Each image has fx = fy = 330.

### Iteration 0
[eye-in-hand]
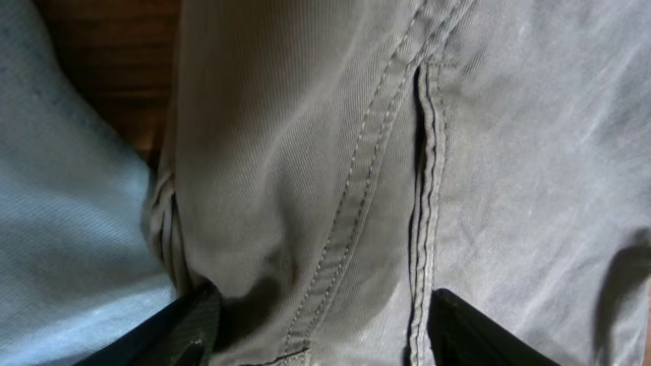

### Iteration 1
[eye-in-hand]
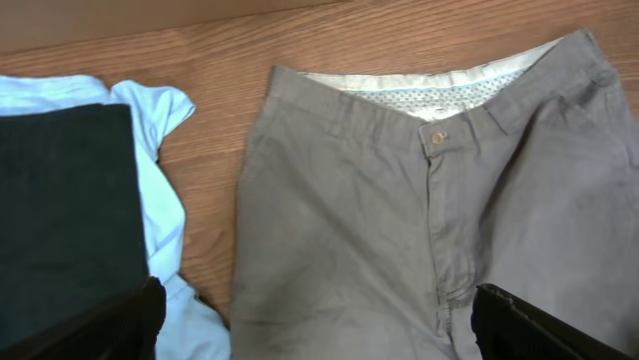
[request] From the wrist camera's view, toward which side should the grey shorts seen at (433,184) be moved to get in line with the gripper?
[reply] left
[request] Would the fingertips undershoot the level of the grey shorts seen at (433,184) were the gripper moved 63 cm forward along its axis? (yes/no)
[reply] no
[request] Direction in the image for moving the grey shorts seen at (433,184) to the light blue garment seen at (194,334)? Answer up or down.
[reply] down
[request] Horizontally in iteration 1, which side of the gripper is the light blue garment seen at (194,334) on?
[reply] left
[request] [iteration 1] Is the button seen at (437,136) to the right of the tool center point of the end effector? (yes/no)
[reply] yes
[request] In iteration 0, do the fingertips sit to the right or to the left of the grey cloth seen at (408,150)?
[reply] left
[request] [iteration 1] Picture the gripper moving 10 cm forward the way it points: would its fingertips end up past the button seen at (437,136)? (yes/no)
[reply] no
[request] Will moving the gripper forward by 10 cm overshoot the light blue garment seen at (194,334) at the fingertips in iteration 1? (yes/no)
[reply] no
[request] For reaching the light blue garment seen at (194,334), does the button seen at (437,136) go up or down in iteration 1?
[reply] down
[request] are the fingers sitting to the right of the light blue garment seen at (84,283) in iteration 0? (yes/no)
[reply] yes
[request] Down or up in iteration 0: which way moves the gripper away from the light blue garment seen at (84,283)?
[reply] down
